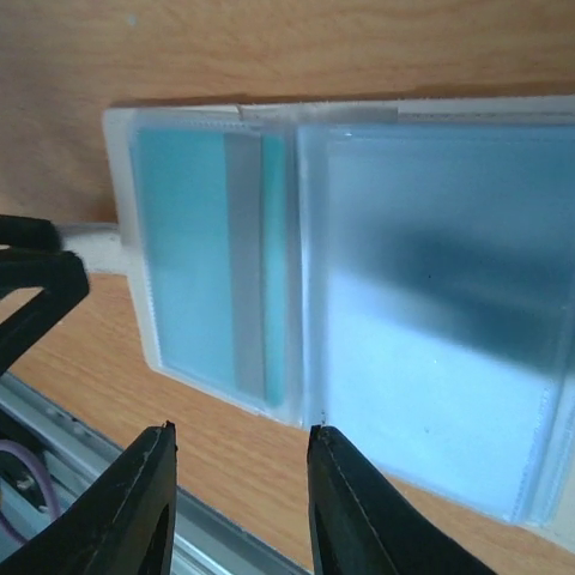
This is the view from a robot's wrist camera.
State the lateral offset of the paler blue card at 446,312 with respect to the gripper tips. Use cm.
right 4.7
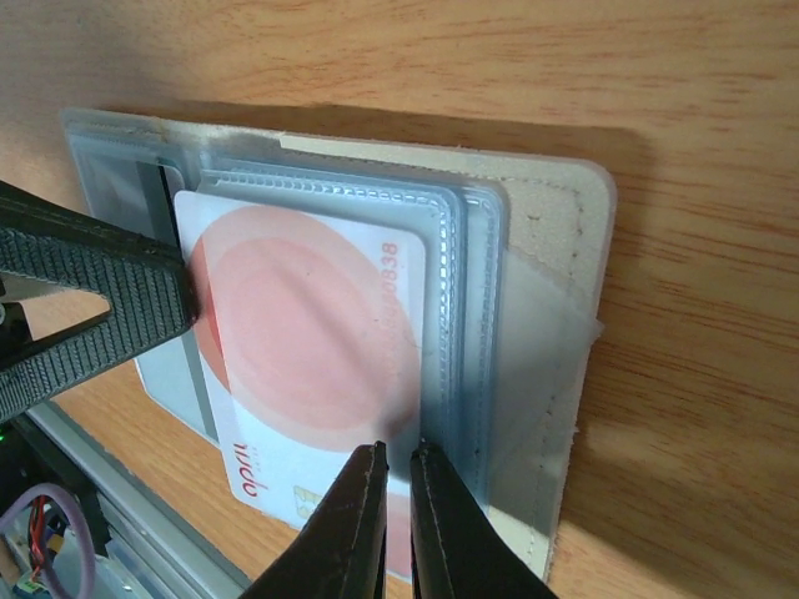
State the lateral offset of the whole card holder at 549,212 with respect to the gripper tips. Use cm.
right 2.0
